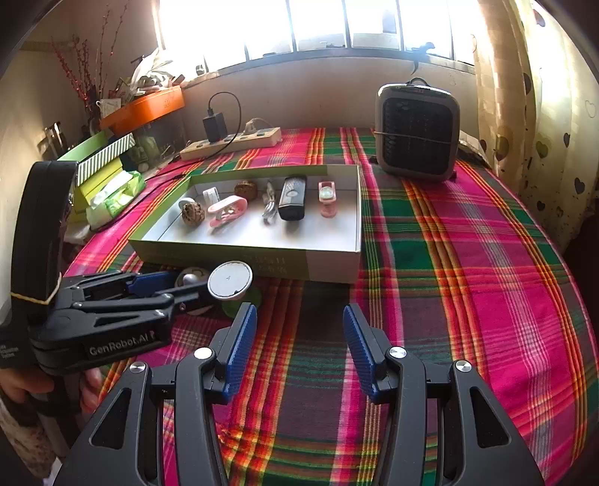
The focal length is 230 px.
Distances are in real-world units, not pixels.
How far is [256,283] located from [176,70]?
2.229ft

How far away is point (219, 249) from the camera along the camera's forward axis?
17.9 centimetres

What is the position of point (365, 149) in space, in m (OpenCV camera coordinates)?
(0.126, -0.190, 0.389)

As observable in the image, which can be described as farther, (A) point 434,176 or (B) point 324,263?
(A) point 434,176

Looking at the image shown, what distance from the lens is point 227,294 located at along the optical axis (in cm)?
14.7

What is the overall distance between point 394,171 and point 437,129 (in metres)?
0.091

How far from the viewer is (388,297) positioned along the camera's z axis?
164 mm

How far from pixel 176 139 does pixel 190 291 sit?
65.5 centimetres

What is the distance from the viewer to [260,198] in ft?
0.941

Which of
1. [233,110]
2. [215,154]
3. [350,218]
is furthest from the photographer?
[233,110]

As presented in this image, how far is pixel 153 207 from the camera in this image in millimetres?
335

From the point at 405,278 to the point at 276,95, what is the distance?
0.580 metres

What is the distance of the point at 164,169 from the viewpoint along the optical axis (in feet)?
1.640

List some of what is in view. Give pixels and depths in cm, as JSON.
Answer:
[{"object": "tissue pack", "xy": [109, 187], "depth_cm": 33.5}, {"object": "box", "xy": [262, 254], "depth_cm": 17.3}, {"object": "grey fan heater", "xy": [417, 133], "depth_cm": 23.6}, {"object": "black charger", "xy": [215, 127], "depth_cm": 45.9}]

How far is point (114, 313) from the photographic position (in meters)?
0.089

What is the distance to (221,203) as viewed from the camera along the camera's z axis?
24.8cm

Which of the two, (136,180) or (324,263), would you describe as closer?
(324,263)

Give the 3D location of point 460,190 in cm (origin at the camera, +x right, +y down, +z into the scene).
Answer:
(23.2, -8.7, 26.1)
